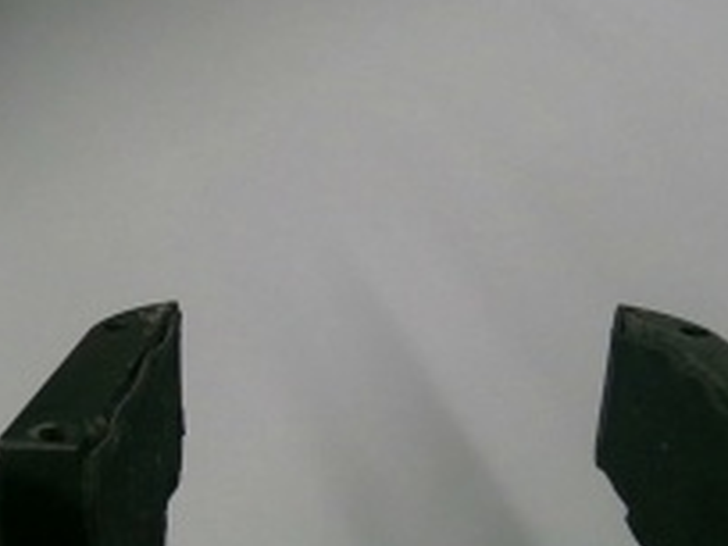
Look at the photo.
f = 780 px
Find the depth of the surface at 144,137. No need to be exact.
Looking through the camera, the surface at 144,137 is about 10 inches away.

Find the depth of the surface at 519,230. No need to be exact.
Looking through the camera, the surface at 519,230 is about 9 inches away.

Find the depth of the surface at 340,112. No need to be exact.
Looking through the camera, the surface at 340,112 is about 10 inches away.

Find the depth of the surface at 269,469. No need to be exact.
Looking through the camera, the surface at 269,469 is about 8 inches away.

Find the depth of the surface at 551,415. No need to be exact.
Looking through the camera, the surface at 551,415 is about 7 inches away.

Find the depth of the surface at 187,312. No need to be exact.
Looking through the camera, the surface at 187,312 is about 9 inches away.

